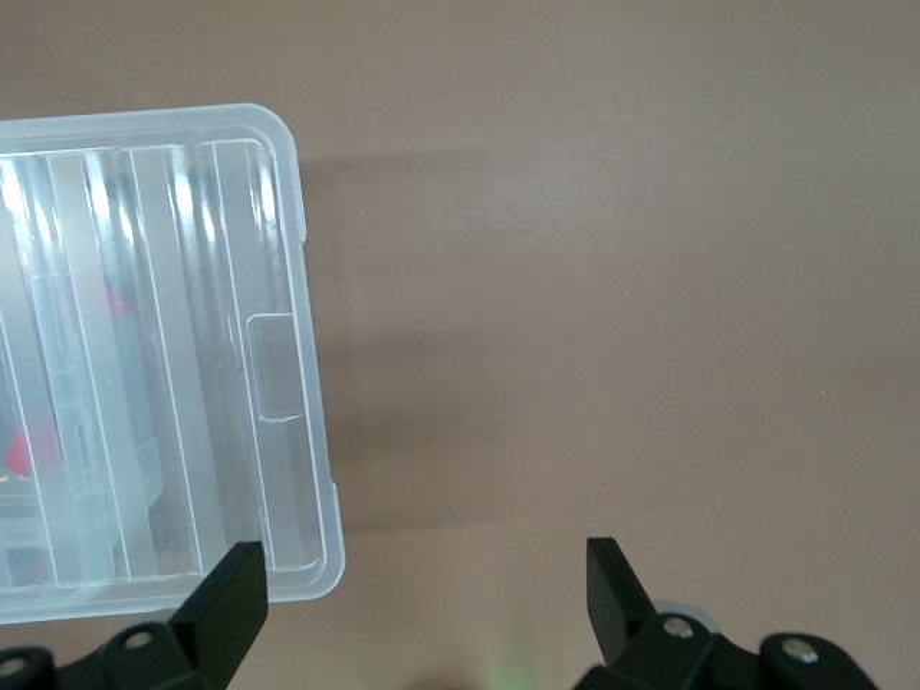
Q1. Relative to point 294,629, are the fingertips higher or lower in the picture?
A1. In the picture, the fingertips appear higher than point 294,629.

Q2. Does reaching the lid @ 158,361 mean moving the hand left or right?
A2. The lid @ 158,361? left.

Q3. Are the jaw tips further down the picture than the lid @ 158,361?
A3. Yes.

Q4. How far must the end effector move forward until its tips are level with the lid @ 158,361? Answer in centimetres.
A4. 30.2 cm ahead.

